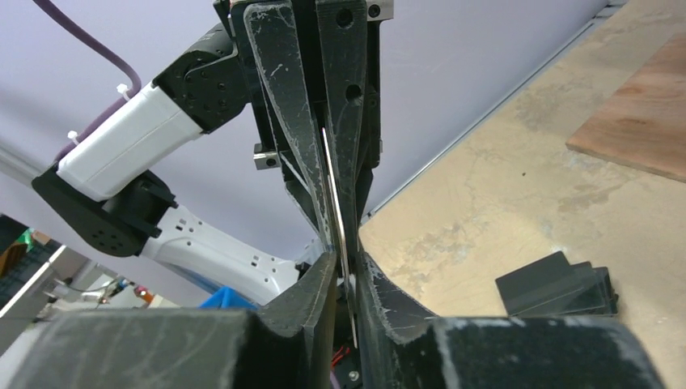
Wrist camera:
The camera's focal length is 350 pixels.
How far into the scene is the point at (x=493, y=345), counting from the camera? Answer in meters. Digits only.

0.031

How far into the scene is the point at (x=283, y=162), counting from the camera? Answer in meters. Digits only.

0.202

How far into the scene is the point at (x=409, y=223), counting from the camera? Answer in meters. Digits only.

0.660

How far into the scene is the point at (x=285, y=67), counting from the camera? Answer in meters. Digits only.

0.158

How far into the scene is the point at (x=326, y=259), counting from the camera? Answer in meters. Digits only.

0.127

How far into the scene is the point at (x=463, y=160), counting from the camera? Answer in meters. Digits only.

0.668

